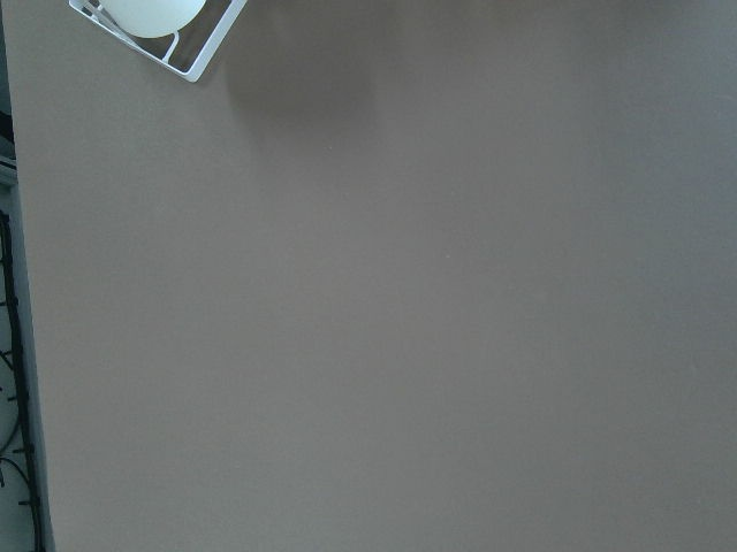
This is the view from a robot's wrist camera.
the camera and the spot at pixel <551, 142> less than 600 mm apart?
yes

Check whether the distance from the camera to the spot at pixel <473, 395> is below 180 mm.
no

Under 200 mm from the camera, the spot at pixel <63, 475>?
no

